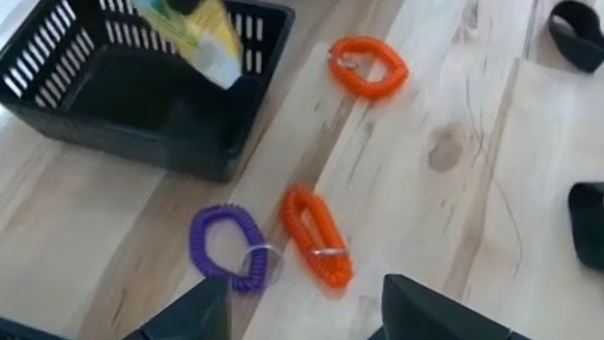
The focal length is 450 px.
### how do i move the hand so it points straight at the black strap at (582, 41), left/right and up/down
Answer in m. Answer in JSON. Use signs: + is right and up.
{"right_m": 0.204, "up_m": 0.065}

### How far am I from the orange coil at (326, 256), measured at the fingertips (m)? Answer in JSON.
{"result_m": 0.134}

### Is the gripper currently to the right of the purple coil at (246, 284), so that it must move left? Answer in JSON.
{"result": true}

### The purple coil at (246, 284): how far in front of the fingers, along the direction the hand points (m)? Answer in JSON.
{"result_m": 0.118}

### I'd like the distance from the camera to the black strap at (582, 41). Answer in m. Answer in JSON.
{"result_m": 0.301}

